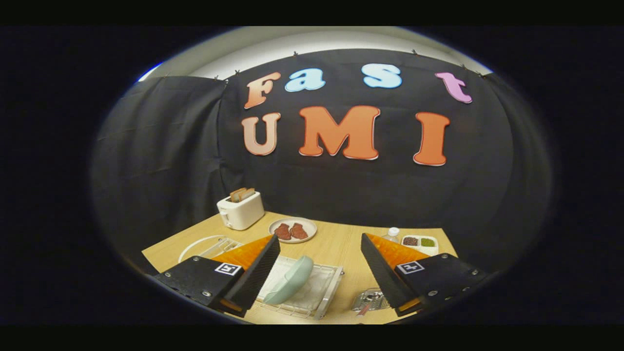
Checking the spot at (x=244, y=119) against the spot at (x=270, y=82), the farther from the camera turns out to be the spot at (x=244, y=119).
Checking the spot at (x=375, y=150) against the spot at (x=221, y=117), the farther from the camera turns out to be the spot at (x=221, y=117).
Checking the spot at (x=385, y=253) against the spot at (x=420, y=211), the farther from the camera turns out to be the spot at (x=420, y=211).
